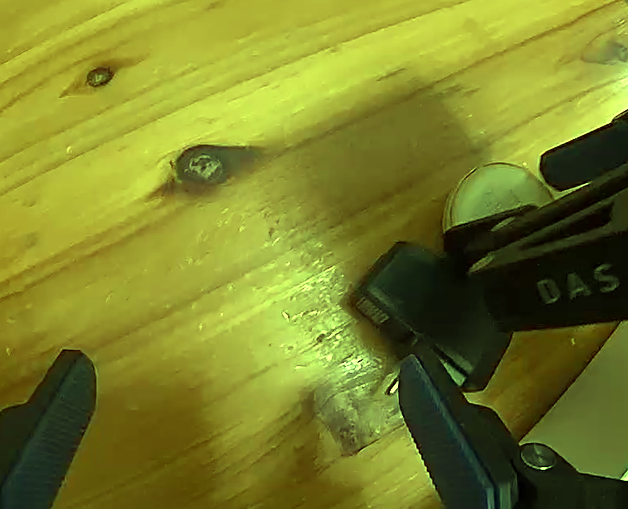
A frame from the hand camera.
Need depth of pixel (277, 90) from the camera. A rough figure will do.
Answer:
20 centimetres
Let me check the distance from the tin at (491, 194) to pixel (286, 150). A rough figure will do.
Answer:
8 centimetres
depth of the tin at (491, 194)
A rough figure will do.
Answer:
18 centimetres
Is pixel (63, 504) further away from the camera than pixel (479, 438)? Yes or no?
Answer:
yes
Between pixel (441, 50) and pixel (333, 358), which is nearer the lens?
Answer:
pixel (333, 358)
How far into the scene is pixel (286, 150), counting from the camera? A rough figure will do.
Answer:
19 centimetres
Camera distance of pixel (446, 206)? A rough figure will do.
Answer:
19 centimetres
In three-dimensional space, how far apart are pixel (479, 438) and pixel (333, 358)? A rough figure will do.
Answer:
10 centimetres
